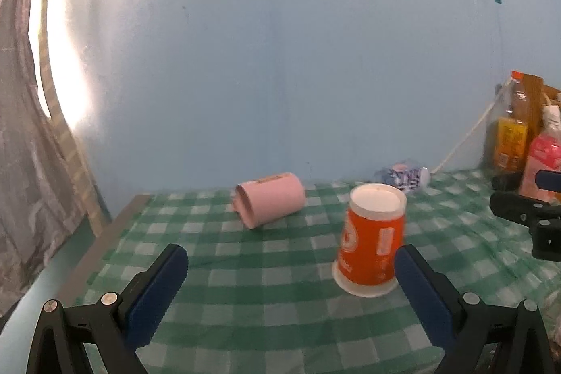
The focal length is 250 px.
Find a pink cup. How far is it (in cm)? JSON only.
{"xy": [271, 198], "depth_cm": 37.0}
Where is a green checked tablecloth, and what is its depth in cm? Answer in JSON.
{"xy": [251, 304], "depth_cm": 25.0}
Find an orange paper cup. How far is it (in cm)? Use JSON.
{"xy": [370, 240], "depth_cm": 23.1}
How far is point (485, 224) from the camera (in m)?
0.325
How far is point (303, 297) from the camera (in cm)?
25.8
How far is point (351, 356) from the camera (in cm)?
18.1
